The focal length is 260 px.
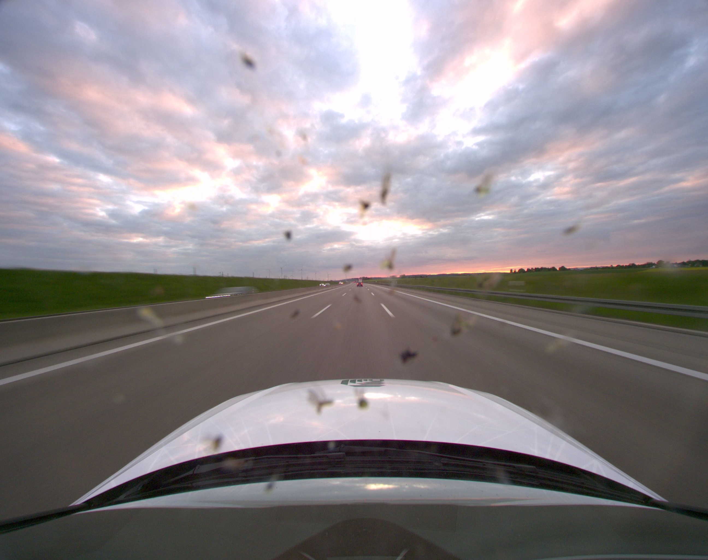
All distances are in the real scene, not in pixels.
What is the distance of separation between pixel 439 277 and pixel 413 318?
34.1 metres

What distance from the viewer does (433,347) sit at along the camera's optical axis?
6.09m

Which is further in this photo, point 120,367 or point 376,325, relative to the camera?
point 376,325

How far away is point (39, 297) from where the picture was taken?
79.6ft

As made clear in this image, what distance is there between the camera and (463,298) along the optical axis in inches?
867

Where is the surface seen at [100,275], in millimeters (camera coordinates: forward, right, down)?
(33864, -33105, -376)

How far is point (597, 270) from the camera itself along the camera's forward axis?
47.3ft

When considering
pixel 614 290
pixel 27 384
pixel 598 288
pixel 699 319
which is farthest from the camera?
pixel 598 288

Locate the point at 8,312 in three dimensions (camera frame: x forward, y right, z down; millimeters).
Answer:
(21040, -27864, 2647)

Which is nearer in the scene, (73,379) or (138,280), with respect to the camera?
(73,379)

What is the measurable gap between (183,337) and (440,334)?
757cm

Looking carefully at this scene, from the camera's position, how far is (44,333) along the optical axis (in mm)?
5923

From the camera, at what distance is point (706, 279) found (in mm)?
9453

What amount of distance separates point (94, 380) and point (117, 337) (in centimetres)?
396

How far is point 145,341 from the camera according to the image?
722cm

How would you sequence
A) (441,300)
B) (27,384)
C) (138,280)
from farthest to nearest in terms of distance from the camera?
(138,280) → (441,300) → (27,384)

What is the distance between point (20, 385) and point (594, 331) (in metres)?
12.5

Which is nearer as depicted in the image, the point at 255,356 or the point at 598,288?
the point at 255,356

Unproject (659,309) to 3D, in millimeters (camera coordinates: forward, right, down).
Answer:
(7716, 8754, 884)

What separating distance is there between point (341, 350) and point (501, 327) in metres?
5.61

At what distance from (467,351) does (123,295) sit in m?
41.2

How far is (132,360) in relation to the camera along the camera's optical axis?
215 inches

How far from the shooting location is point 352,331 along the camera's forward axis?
8161 mm
